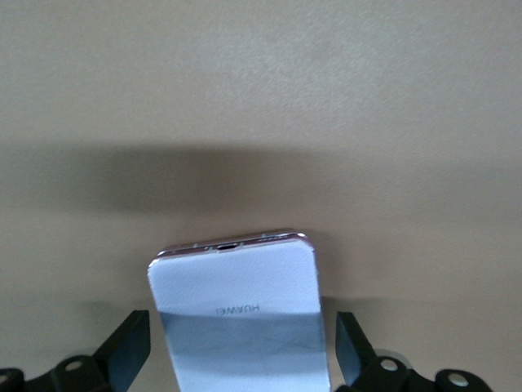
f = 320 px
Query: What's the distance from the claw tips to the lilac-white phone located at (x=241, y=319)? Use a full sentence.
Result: The Euclidean distance from the gripper fingertips to the lilac-white phone located at (x=241, y=319) is 25 millimeters.
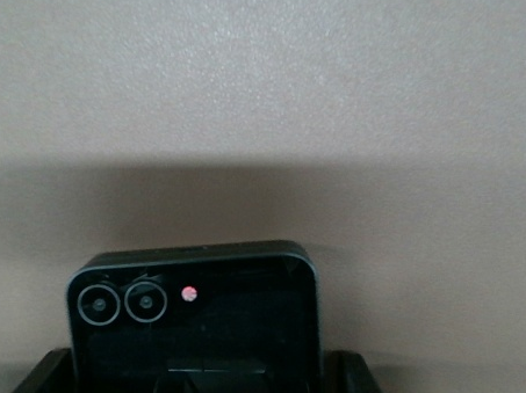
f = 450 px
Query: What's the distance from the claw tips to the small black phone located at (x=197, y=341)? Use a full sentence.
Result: The Euclidean distance from the gripper fingertips to the small black phone located at (x=197, y=341) is 43 millimeters.
